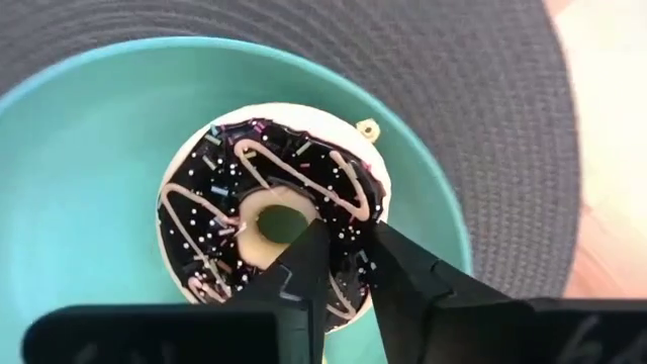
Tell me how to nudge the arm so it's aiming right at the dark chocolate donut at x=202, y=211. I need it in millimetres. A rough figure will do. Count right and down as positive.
[-47, -11]
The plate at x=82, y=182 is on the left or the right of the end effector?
left
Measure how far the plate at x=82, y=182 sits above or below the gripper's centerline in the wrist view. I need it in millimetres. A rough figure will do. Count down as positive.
-8
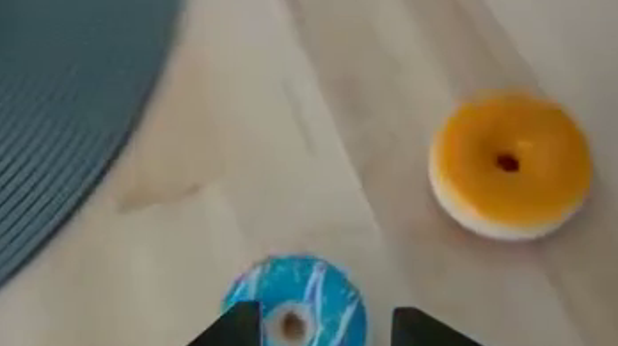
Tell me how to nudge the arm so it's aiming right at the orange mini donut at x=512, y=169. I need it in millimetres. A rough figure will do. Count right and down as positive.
[73, -6]
